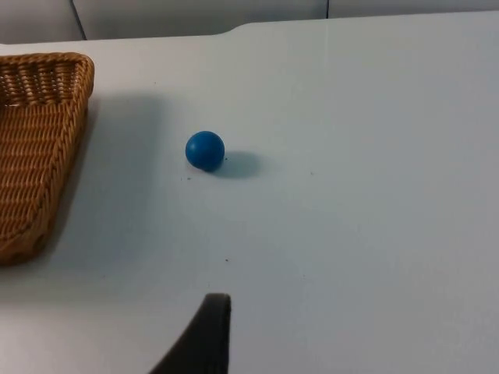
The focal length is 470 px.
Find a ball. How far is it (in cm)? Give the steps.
Pixel: (204, 149)
Endpoints: (186, 143), (224, 158)
Size in the image = √((224 - 186)² + (158 - 143)²) = 41 px
Real size ≈ 4.4 cm
Distance = focal length · real size / size in the image = 470 · 4.4 / 41 = 50.4 cm
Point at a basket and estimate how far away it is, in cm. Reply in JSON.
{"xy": [34, 148], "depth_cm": 56.9}
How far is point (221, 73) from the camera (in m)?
0.660
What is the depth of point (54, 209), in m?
0.470
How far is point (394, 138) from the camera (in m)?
0.550
